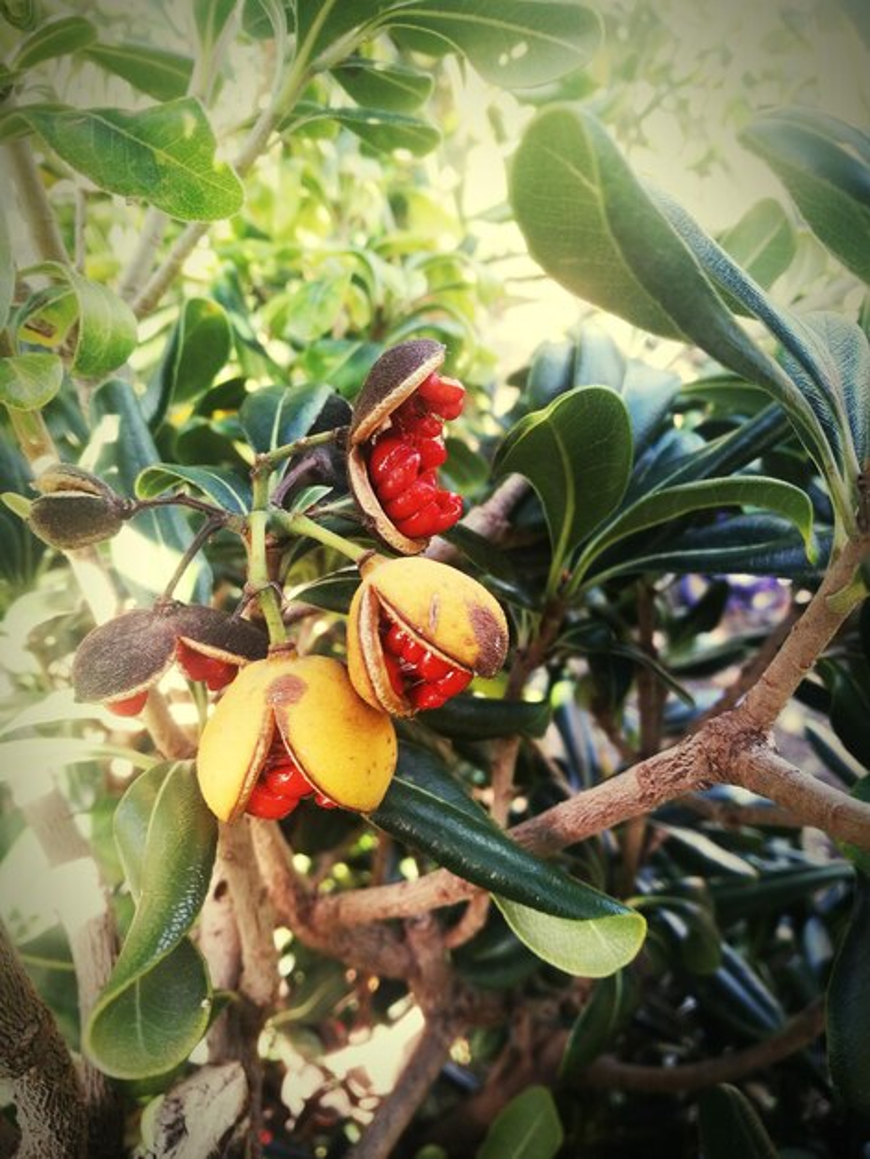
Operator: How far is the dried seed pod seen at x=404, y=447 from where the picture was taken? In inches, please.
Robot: 3.6 inches
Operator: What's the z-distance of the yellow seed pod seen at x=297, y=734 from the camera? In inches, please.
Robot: 3.3 inches
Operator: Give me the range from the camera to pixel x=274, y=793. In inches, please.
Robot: 3.5 inches
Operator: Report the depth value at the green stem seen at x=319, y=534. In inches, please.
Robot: 3.6 inches
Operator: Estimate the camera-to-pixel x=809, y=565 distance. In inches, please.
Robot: 4.8 inches
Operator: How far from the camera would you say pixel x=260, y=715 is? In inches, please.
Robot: 3.3 inches
